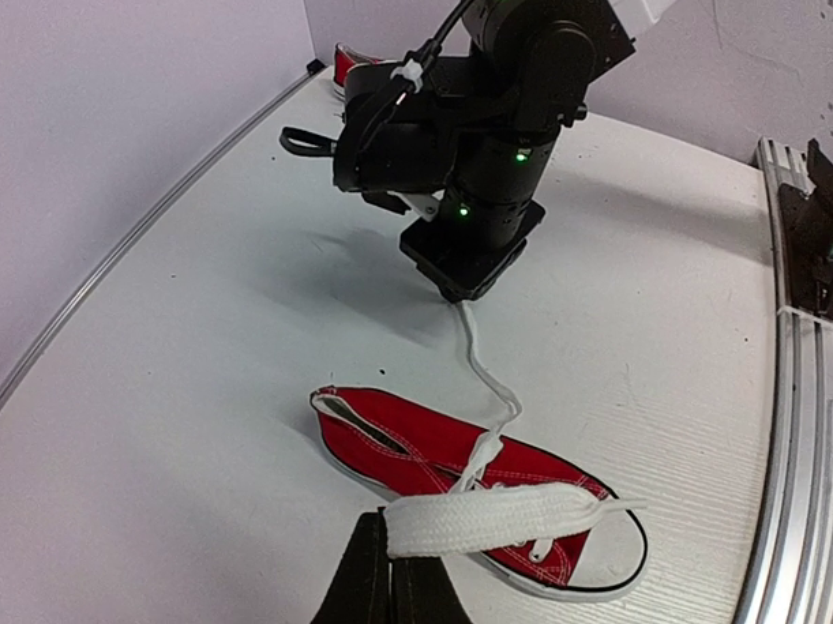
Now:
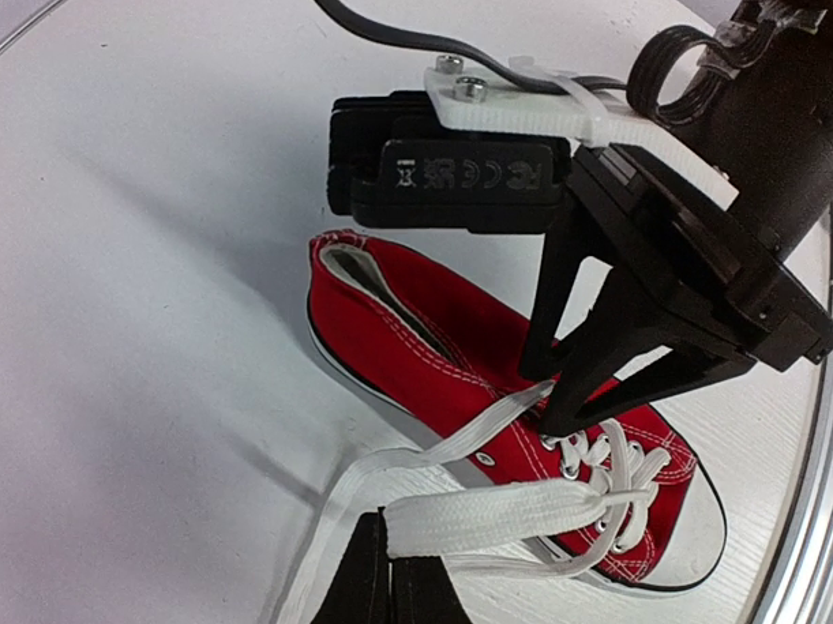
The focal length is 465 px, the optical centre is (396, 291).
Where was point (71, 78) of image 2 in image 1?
[155, 302]
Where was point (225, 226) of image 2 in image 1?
[272, 393]
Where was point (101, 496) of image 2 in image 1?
[206, 564]
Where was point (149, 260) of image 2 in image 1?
[227, 419]
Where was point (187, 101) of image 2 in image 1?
[237, 314]
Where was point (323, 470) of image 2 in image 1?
[345, 533]
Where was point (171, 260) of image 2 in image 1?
[241, 418]
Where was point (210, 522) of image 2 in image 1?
[276, 572]
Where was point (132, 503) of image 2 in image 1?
[227, 566]
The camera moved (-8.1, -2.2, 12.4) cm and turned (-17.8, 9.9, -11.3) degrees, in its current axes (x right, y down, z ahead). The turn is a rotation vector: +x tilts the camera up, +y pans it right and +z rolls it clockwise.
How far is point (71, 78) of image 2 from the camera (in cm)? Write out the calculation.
In image 1: (155, 302)
Lens distortion: too large to triangulate
Depth by eye ≈ 25.3 cm
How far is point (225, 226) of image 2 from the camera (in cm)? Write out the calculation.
In image 1: (272, 393)
Lens distortion: too large to triangulate
Depth by eye ≈ 23.3 cm
